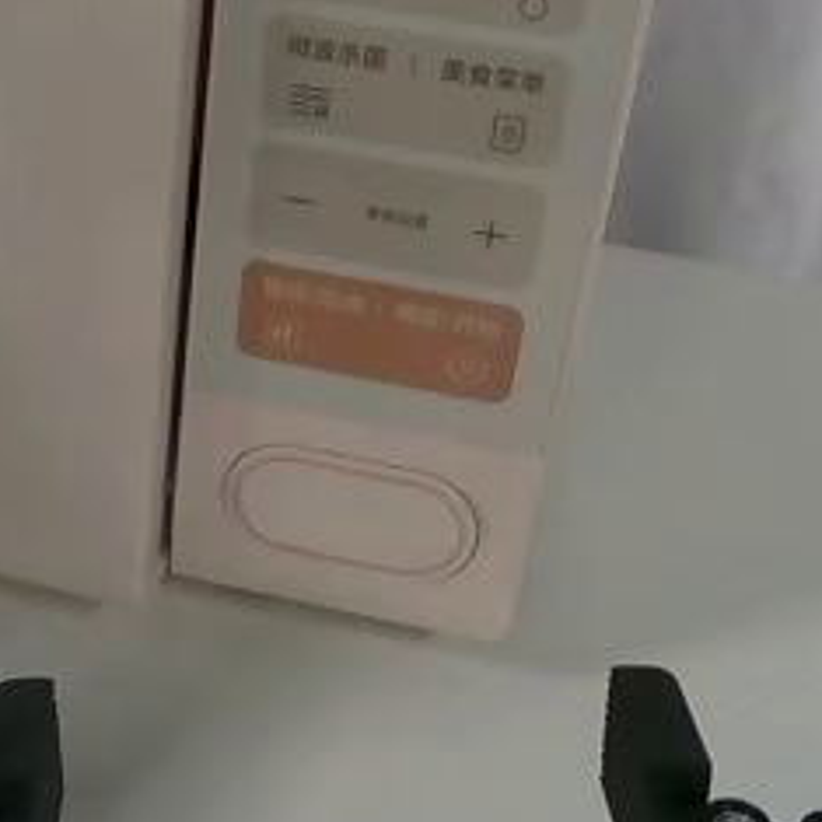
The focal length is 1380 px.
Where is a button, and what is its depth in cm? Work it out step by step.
Position in the image: (348, 515)
Edges: (224, 483), (477, 539)
Apparent size = √((477 − 224)² + (539 − 483)²) = 259 px
Physical size ≈ 5.8 cm
Distance = focal length × physical size / apparent size = 1380 × 5.8 / 259 = 30.9 cm
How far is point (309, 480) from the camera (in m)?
0.308
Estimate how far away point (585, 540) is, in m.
0.379
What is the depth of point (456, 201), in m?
0.273
